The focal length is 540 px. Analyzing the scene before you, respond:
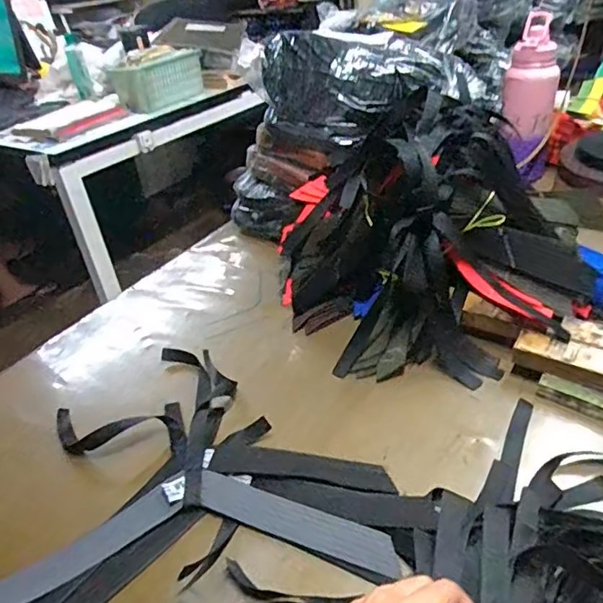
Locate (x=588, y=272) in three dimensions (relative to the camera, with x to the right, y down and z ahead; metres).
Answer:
(0.328, -0.033, 0.614)

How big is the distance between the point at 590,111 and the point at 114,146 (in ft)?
3.861

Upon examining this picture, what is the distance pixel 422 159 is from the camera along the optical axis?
579 millimetres

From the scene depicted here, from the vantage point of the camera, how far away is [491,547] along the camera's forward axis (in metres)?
0.353

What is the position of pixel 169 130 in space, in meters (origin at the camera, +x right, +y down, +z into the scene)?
(-0.404, -0.523, 1.648)

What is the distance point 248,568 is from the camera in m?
0.437

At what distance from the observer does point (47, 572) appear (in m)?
0.451

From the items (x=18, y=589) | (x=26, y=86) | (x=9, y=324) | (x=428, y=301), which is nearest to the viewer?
(x=18, y=589)

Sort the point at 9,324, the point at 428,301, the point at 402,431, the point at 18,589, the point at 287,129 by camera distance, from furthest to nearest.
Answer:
the point at 9,324 > the point at 287,129 > the point at 428,301 > the point at 402,431 > the point at 18,589

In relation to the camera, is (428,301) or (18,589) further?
(428,301)

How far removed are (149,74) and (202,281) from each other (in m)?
1.008

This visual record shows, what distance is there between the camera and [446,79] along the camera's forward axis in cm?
74.8

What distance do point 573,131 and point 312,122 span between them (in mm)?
548

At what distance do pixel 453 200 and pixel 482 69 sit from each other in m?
0.628

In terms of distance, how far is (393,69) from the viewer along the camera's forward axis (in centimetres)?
72.1

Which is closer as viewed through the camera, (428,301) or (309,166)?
(428,301)

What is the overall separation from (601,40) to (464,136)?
85.42 inches

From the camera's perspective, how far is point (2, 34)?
217.8 centimetres

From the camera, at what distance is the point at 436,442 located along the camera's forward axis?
0.523 m

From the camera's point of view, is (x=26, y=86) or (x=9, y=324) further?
(x=9, y=324)

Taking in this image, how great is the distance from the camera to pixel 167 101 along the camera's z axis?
1632 millimetres

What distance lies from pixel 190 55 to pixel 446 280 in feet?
4.584

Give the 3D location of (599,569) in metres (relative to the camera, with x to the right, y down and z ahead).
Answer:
(0.221, 0.199, 0.399)
